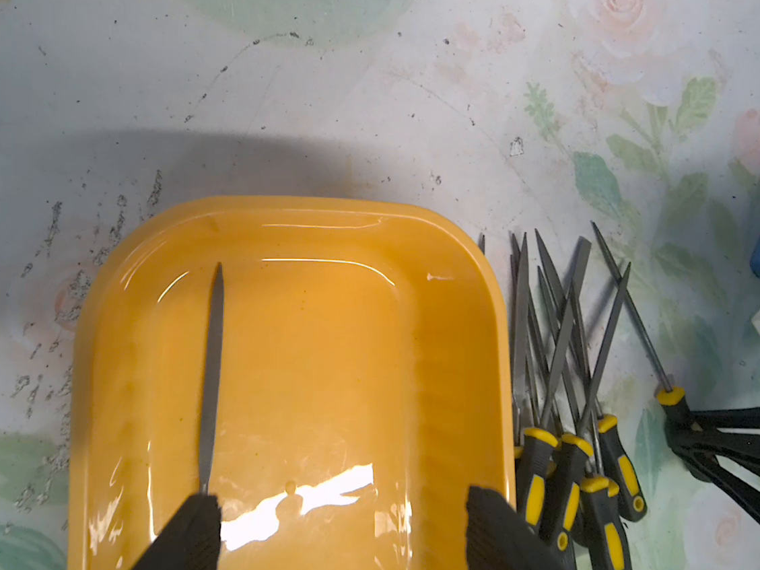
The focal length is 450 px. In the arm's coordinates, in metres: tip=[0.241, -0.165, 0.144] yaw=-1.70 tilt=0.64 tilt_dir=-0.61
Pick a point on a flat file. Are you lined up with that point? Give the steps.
Flat file: at (213, 369)
Spot straight below the gripper: (251, 378)
Offset right in the picture ≈ -0.019 m
Offset up in the picture ≈ 0.006 m
Picture right, in the arm's axes = (cos(yaw), sin(yaw)) = (cos(-1.70), sin(-1.70)) = (-0.129, -0.992)
Picture up, in the arm's axes = (-sin(yaw), cos(yaw)) = (0.992, -0.129)
Move = offset right * picture right + offset up * picture up = -0.019 * (-0.129, -0.992) + 0.006 * (0.992, -0.129) = (0.008, 0.018) m
New position = tip + move = (0.241, -0.165) + (0.008, 0.018) = (0.249, -0.147) m
Length of the move = sqrt(0.008^2 + 0.018^2) = 0.01970 m
Lined up (within 0.02 m)? 0.01970 < 0.02, so yes
